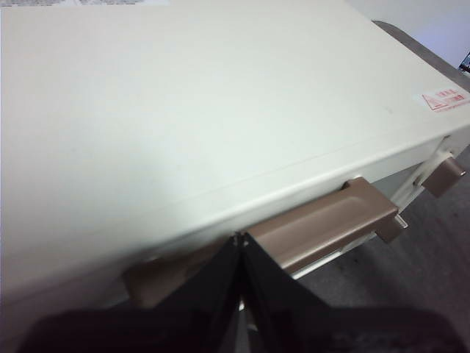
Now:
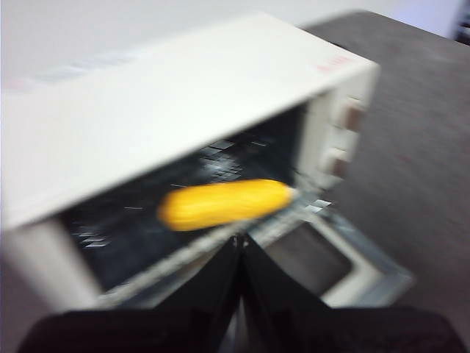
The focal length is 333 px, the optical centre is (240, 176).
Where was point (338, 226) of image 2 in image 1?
hidden
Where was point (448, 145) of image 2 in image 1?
out of view
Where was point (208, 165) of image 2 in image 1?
hidden
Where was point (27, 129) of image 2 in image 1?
out of view
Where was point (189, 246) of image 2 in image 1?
hidden
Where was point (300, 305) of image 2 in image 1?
on the gripper
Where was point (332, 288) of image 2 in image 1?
out of view
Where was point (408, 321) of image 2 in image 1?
on the gripper
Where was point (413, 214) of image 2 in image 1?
[449, 296]
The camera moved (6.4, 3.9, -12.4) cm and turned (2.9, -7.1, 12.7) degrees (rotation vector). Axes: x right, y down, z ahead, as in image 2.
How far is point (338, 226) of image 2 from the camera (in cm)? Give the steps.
In image 1: hidden, so can't triangulate
Depth by eye ≈ 42.1 cm
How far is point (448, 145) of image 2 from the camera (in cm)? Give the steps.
In image 1: out of view, so can't triangulate
Depth by eye ≈ 54.4 cm
